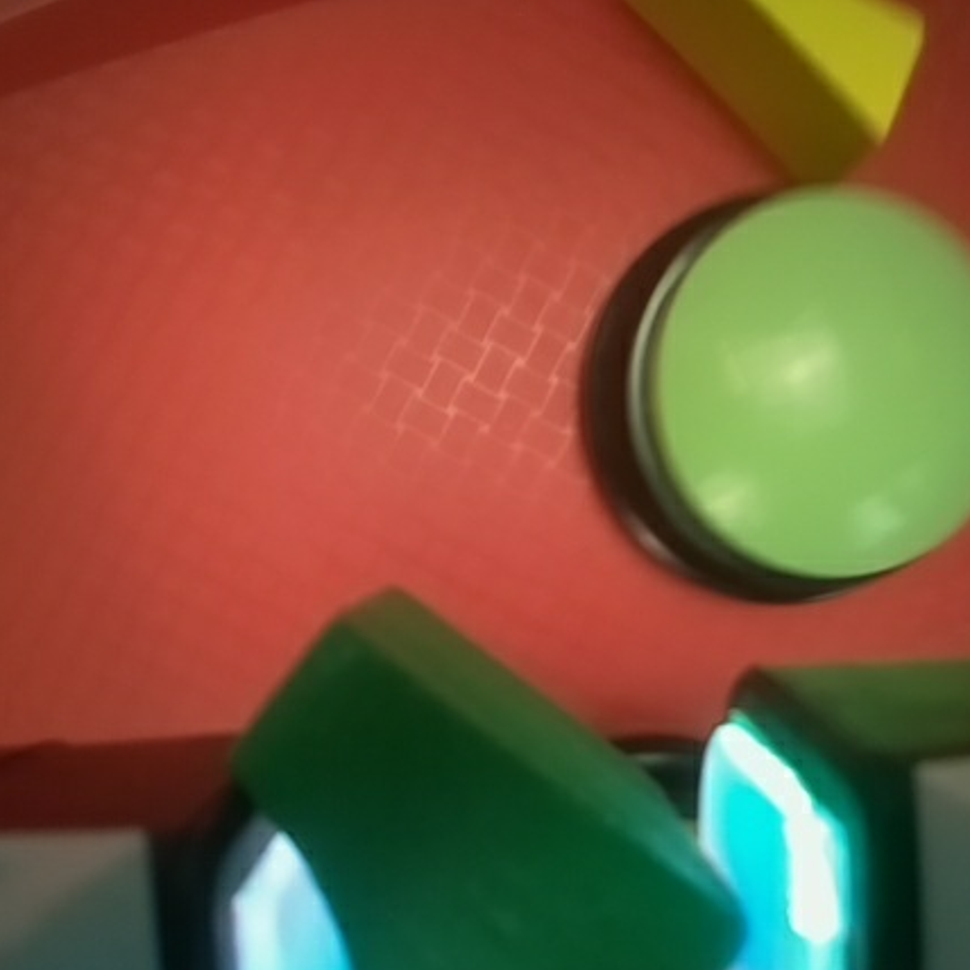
the green button width estimate ... 6.9 centimeters
the block @ (805, 50) to the green button @ (830, 379) straight line ... 5.9 centimeters
sensor-to-green button distance ... 12.6 centimeters
